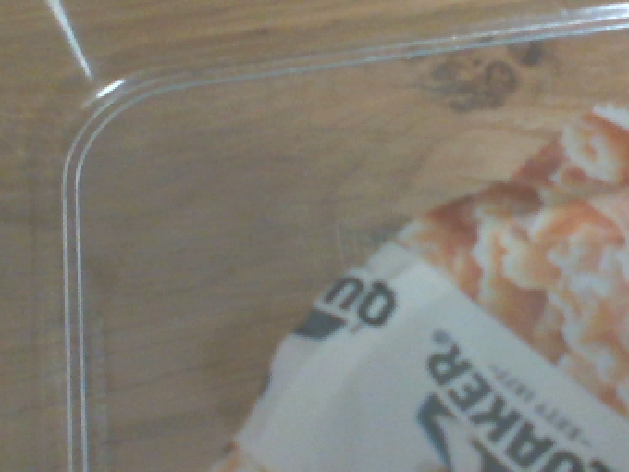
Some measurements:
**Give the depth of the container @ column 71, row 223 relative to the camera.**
Approx. 38.0 cm

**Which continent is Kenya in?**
Kenya is in Africa.

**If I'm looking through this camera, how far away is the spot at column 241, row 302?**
Approx. 36.8 cm

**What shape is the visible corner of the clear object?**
The corner is rounded.

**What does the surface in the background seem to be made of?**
It seems to be made of wood.

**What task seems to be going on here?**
Handling a packaged snack

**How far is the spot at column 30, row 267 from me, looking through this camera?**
Approx. 37.1 cm

